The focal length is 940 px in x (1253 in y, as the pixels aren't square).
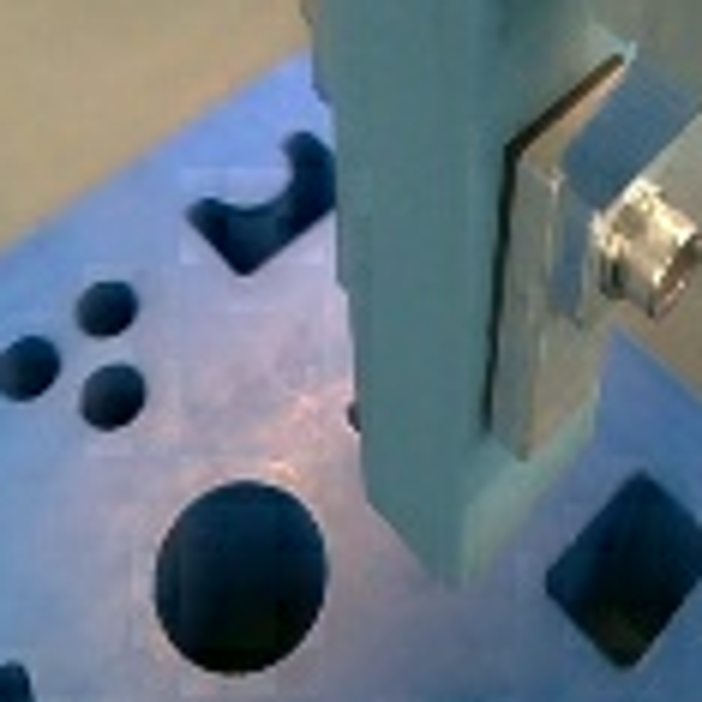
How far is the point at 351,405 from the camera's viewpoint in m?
0.26

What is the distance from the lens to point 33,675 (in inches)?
8.59

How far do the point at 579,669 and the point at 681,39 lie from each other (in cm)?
14.4

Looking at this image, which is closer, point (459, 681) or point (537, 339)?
point (537, 339)

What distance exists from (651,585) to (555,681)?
0.06 meters

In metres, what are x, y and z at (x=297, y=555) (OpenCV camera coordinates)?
(-0.015, 0.042, 0.255)

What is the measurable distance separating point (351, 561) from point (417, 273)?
0.358 ft

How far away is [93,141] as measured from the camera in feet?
1.32

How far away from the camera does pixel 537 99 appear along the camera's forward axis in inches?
4.75

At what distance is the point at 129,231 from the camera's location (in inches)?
11.72

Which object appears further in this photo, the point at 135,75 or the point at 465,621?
the point at 135,75

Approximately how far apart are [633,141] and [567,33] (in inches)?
0.51

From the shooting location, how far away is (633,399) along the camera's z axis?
261 millimetres

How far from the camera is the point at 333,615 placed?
0.23 m

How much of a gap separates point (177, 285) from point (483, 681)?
130 mm

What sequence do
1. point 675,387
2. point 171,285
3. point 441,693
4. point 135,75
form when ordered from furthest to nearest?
point 135,75
point 171,285
point 675,387
point 441,693

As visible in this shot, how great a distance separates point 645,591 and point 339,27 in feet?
0.61

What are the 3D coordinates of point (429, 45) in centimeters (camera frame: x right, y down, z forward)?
(0.9, -2.7, 11.5)

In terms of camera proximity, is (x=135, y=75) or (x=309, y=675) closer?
(x=309, y=675)

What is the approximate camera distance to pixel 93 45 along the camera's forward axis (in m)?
0.44

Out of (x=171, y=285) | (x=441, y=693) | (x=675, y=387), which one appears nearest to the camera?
(x=441, y=693)

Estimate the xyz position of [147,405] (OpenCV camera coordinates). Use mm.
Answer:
(-55, 12, 261)

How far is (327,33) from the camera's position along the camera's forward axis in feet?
0.42
